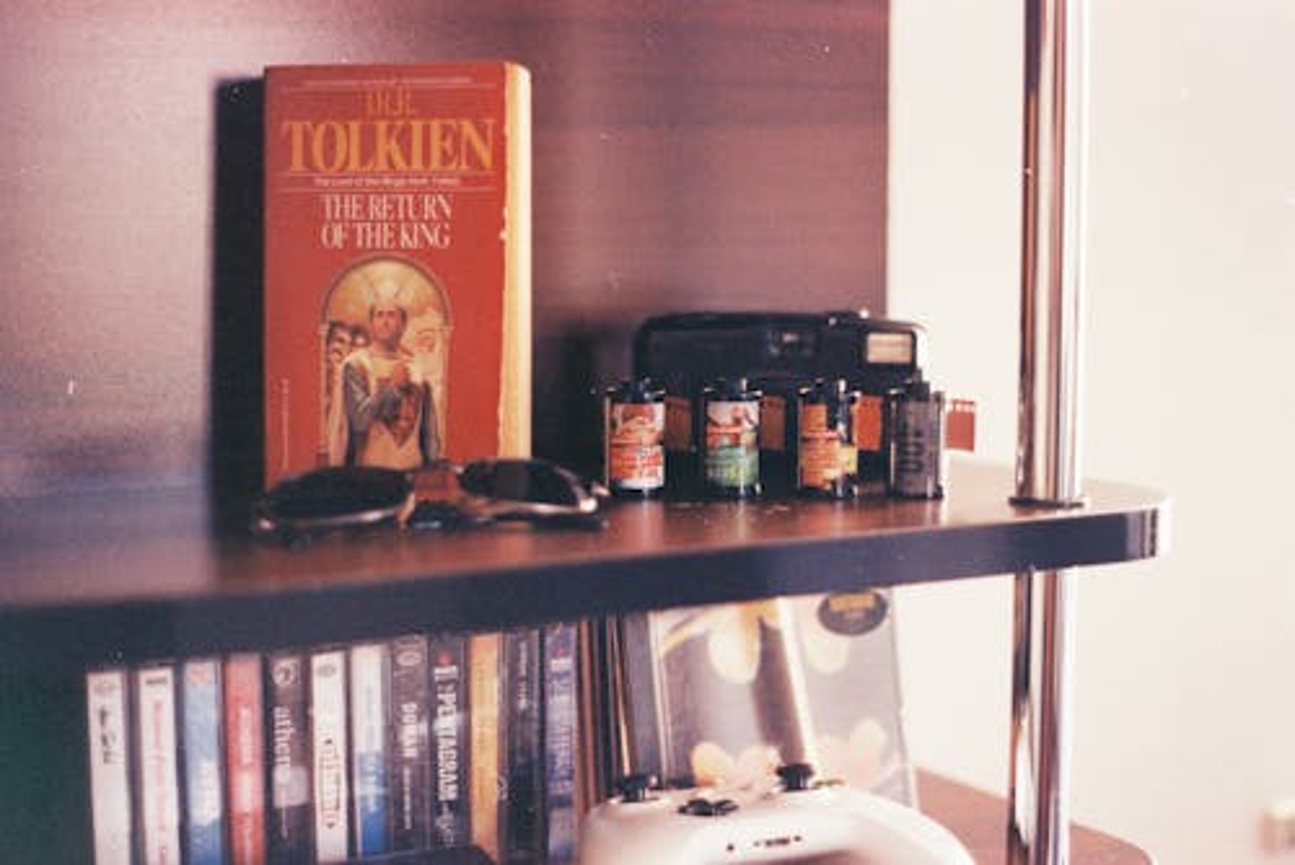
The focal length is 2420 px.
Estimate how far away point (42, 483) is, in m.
1.028
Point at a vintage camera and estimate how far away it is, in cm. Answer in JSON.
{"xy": [775, 374], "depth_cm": 110.9}
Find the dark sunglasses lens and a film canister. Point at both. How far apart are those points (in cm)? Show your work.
Dark sunglasses lens: pixel (337, 493), depth ≈ 91.7 cm
Film canister: pixel (635, 438), depth ≈ 101.4 cm
Difference in the image plane ≈ 11.4 cm
Depth difference = 101.4 − 91.7 = 9.7 cm
Distance = √(difference in the image plane² + depth difference²) = √(11.4² + 9.7²) = 15.0 cm
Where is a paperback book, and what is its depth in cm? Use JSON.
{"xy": [394, 265], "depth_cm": 103.1}
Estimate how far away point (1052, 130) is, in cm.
101.0
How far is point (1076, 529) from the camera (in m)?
0.975
